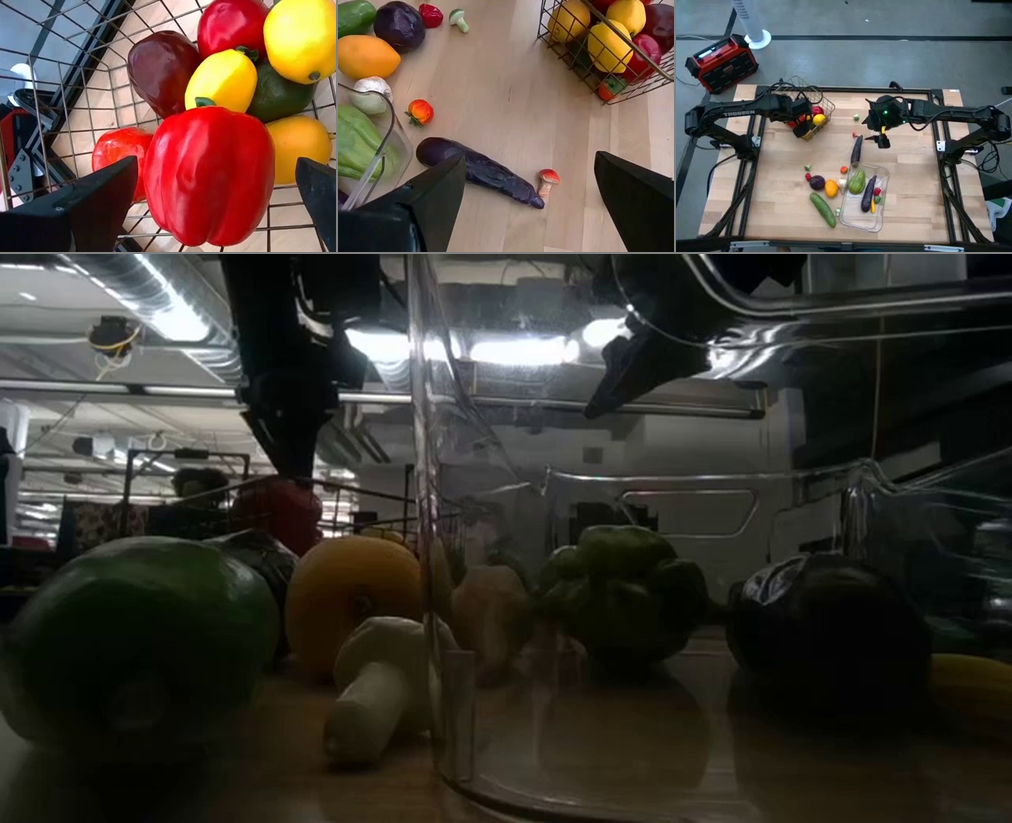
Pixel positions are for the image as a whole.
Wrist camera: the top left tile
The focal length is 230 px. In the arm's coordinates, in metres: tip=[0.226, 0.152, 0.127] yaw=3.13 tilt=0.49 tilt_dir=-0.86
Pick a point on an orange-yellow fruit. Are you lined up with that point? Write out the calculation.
Orange-yellow fruit: at (300, 143)
Where the gripper would land: (218, 168)
Gap right in the image ≈ 0.043 m
Gap up in the image ≈ 0.009 m
Image right, in the arm's axes = (cos(yaw), sin(yaw)) = (cos(3.13), sin(3.13)) = (-1.000, 0.012)
Image up, in the arm's axes = (-sin(yaw), cos(yaw)) = (-0.012, -1.000)
Move = gap right × image right + gap up × image up = 0.043 × (-1.000, 0.012) + 0.009 × (-0.012, -1.000) = (-0.043, -0.008) m
Goal = tip + move = (0.226, 0.152) + (-0.043, -0.008) = (0.183, 0.144) m
Length of the move = √((-0.043)² + (-0.008)²) = 0.044 m
Lined up (within 0.02 m)? 0.044 ≥ 0.02, so no
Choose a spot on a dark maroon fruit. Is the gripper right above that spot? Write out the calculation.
Dark maroon fruit: at (160, 70)
Where the gripper would land: (218, 168)
Gap right in the image ≈ -0.068 m
Gap up in the image ≈ 0.070 m
Image right, in the arm's axes = (cos(yaw), sin(yaw)) = (cos(3.13), sin(3.13)) = (-1.000, 0.012)
Image up, in the arm's axes = (-sin(yaw), cos(yaw)) = (-0.012, -1.000)
Move = gap right × image right + gap up × image up = -0.068 × (-1.000, 0.012) + 0.070 × (-0.012, -1.000) = (0.067, -0.071) m
Goal = tip + move = (0.226, 0.152) + (0.067, -0.071) = (0.293, 0.081) m
Length of the move = √(0.067² + (-0.071)²) = 0.098 m
Lined up (within 0.02 m)? 0.098 ≥ 0.02, so no
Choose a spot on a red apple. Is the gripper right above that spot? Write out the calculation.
Red apple: at (232, 25)
Where the gripper would land: (218, 168)
Gap right in the image ≈ -0.006 m (measured in the arm's xy plane; from this camera angle, the point appears right of the landing spot)
Gap up in the image ≈ 0.101 m
Image right, in the arm's axes = (cos(yaw), sin(yaw)) = (cos(3.13), sin(3.13)) = (-1.000, 0.012)
Image up, in the arm's axes = (-sin(yaw), cos(yaw)) = (-0.012, -1.000)
Move = gap right × image right + gap up × image up = -0.006 × (-1.000, 0.012) + 0.101 × (-0.012, -1.000) = (0.005, -0.101) m
Goal = tip + move = (0.226, 0.152) + (0.005, -0.101) = (0.231, 0.051) m
Length of the move = √(0.005² + (-0.101)²) = 0.101 m
Lined up (within 0.02 m)? 0.101 ≥ 0.02, so no
